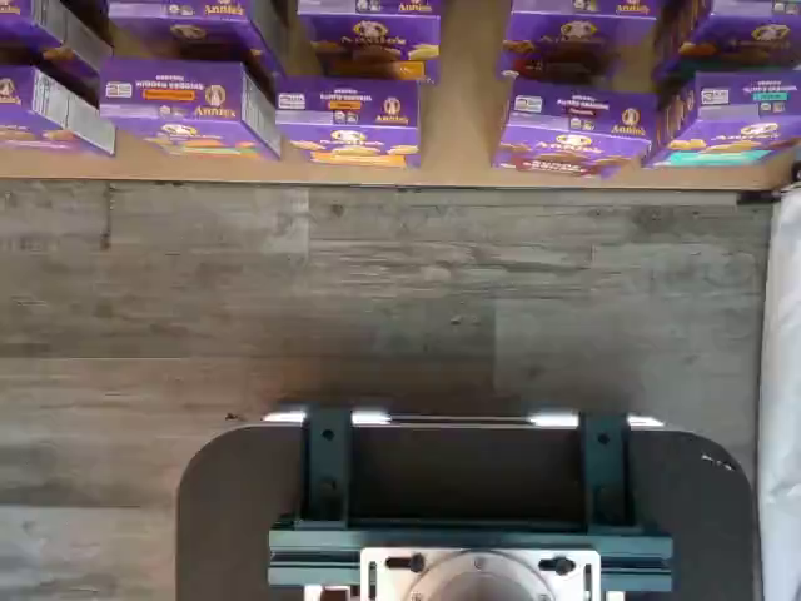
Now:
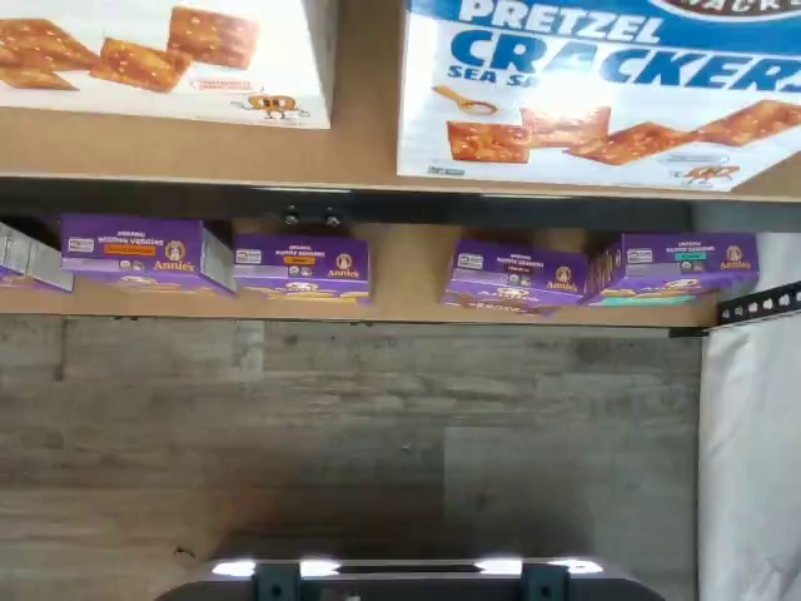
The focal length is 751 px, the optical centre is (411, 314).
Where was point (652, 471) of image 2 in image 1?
[713, 344]
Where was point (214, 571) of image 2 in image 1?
[265, 419]
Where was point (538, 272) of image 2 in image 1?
[603, 115]
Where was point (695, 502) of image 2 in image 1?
[757, 376]
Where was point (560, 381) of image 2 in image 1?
[617, 251]
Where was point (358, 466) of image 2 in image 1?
[407, 337]
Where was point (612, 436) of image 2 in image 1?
[672, 308]
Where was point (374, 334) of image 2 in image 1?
[422, 203]
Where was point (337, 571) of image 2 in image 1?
[387, 422]
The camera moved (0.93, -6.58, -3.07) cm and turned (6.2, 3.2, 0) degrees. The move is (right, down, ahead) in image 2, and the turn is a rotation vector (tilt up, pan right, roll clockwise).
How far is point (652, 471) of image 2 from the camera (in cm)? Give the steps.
Match in image 1: (713, 344)
Lens distortion: small
With the camera's turn undone = (713, 344) rotated by (-6.2, -3.2, 0) degrees = (668, 425)
Shift in y = 425 - 471 = -46 px
Pixels from centre = 425 - 314 = 111 px
Depth = (focal length × move down - pixels from centre × move ahead) / shift = (751 × (-6.58) - 111 × (-3.07)) / (-46) = (-4941.58 - (-340.77)) / (-46) = -4600.81 / (-46) = 100.0 cm
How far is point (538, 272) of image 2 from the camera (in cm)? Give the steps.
Match in image 1: (603, 115)
Lens distortion: small
With the camera's turn undone = (603, 115) rotated by (-6.2, -3.2, 0) degrees = (555, 202)
Shift in y = 202 - 272 = -70 px
Pixels from centre = 202 - 314 = -112 px
Depth = (focal length × move down - pixels from centre × move ahead) / shift = (751 × (-6.58) - (-112) × (-3.07)) / (-70) = (-4941.58 - 343.84) / (-70) = -5285.42 / (-70) = 75.5 cm
